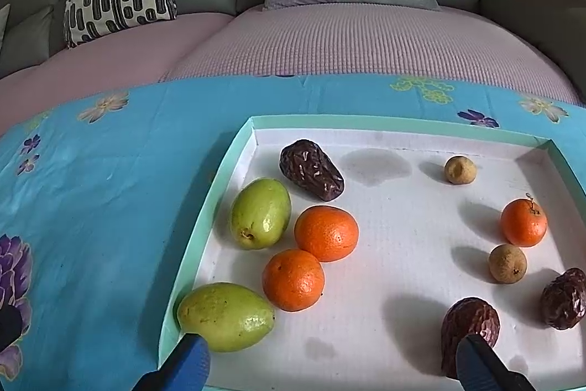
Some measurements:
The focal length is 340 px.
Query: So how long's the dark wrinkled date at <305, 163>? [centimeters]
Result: 5 centimeters.
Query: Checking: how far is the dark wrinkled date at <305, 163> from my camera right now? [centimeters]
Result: 24 centimeters.
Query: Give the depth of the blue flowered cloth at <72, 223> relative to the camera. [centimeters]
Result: 25 centimeters.
